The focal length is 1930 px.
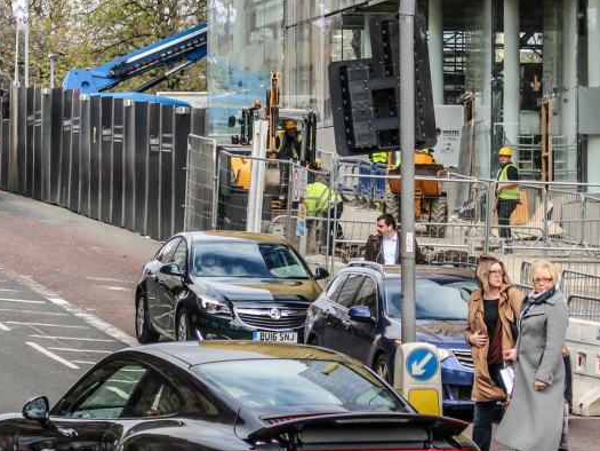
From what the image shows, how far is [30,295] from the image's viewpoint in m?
32.1

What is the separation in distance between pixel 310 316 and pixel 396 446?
1189 centimetres

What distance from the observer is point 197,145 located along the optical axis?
41566 millimetres

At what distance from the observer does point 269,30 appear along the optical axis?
57.4m

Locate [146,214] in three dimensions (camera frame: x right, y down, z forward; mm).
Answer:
(-3634, -257, 45652)

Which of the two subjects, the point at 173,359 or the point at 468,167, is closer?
the point at 173,359

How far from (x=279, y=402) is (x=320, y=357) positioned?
92cm

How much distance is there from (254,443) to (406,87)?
768 centimetres

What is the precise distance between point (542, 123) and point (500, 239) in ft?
42.6

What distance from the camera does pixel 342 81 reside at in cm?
1709

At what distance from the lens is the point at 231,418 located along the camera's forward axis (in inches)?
378

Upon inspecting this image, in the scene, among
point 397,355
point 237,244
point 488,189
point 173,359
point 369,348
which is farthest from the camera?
point 488,189

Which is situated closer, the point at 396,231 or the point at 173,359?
the point at 173,359

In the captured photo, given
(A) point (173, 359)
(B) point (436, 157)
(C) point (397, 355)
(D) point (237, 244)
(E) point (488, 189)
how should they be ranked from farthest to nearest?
(B) point (436, 157) → (E) point (488, 189) → (D) point (237, 244) → (C) point (397, 355) → (A) point (173, 359)

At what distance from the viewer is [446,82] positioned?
50256 millimetres

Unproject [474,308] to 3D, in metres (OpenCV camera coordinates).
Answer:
(1.41, 0.67, 15.50)

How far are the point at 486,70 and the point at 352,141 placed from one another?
30.2 m

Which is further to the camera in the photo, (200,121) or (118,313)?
(200,121)

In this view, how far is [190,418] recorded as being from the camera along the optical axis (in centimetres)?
977

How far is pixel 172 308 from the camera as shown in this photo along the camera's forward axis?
78.6 feet

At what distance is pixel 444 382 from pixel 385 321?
1.27 meters

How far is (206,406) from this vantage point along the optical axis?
9773 millimetres

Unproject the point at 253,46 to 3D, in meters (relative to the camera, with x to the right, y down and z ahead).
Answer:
(-1.43, -5.43, 58.71)
